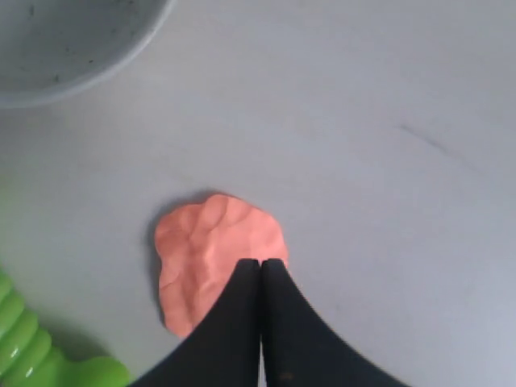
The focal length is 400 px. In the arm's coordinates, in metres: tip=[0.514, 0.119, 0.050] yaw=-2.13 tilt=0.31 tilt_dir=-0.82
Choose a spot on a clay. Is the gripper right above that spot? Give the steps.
Clay: pixel (203, 238)
Spot straight below the gripper: (246, 240)
Error right in the image ≈ -0.019 m
Error up in the image ≈ 0.001 m
Image right, in the arm's axes = (cos(yaw), sin(yaw)) = (cos(-2.13), sin(-2.13)) = (-0.531, -0.848)
Image up, in the arm's axes = (-sin(yaw), cos(yaw)) = (0.848, -0.531)
Move = error right · image right + error up · image up = -0.019 · (-0.531, -0.848) + 0.001 · (0.848, -0.531) = (0.011, 0.016) m
Goal = tip + move = (0.514, 0.119) + (0.011, 0.016) = (0.525, 0.135) m
Length of the move = √(0.011² + 0.016²) = 0.019 m
Lined up (within 0.02 m)? 0.019 < 0.02, so yes
